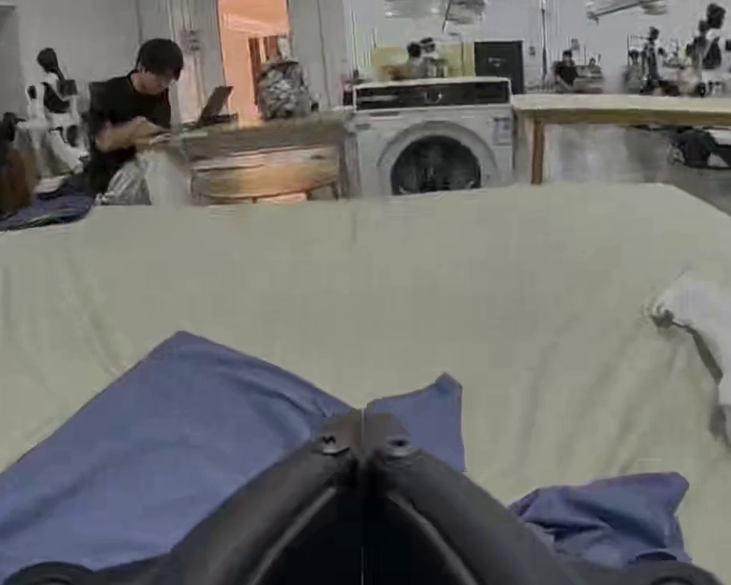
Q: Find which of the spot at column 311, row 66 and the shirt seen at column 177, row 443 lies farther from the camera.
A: The spot at column 311, row 66 is further.
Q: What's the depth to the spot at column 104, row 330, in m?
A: Close to 0.609 meters.
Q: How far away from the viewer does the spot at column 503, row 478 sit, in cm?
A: About 36.1 centimeters.
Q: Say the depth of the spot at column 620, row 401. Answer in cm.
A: Close to 40.8 centimeters.
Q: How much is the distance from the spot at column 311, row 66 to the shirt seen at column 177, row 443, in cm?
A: Around 647.2 centimeters.
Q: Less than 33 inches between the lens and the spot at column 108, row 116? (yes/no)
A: no
